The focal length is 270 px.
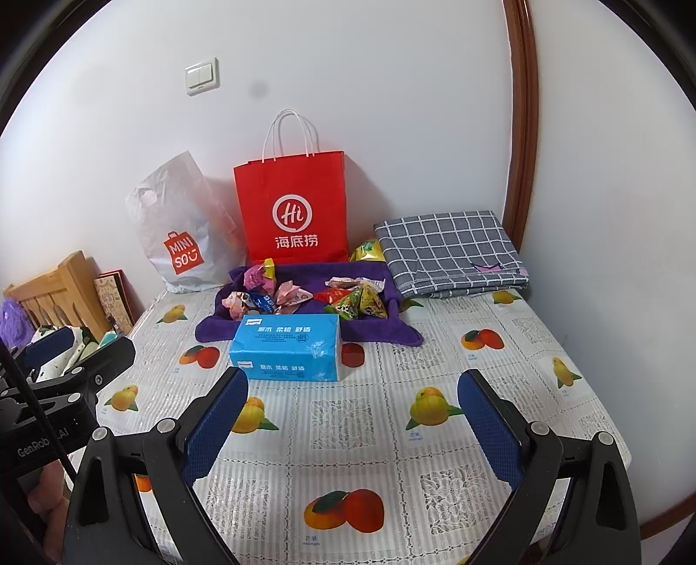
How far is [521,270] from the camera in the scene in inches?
21.95

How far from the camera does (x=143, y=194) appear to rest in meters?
0.404

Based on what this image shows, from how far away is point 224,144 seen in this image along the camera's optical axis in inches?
20.37

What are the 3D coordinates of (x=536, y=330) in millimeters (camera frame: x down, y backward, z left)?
(66, -422, -347)

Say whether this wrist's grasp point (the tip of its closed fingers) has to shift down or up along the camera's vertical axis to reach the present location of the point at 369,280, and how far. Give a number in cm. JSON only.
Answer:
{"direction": "up", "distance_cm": 6.9}

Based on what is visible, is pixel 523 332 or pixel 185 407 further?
pixel 523 332

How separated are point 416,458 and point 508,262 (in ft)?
1.676

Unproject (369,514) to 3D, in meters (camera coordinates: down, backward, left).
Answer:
(0.225, -0.208, -0.016)

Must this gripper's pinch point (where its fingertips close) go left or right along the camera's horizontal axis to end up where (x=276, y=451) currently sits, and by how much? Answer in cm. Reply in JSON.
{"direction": "left", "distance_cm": 9.2}

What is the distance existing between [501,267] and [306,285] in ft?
1.496

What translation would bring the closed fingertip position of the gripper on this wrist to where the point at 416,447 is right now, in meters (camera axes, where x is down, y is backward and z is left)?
(0.142, -0.143, -0.072)

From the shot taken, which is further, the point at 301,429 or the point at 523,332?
the point at 523,332

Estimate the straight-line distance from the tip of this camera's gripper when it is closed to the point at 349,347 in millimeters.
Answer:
297

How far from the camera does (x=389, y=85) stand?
0.469 meters

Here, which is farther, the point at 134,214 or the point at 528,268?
the point at 528,268

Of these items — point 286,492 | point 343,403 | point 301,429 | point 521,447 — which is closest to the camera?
point 521,447

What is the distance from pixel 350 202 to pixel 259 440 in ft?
1.812

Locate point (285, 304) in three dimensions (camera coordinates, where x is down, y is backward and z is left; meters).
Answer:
(0.016, -0.485, 0.126)

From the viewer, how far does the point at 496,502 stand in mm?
197

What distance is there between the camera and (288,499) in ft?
0.727

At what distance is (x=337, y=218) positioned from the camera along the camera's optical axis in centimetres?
54.6

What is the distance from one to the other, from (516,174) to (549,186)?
0.102 meters

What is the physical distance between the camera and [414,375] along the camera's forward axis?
37.0cm

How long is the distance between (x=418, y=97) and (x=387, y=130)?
118 millimetres

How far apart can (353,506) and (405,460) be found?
8.0cm

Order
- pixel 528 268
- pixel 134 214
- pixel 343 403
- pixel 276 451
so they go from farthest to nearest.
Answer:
pixel 528 268
pixel 134 214
pixel 343 403
pixel 276 451

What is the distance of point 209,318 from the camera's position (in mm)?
428
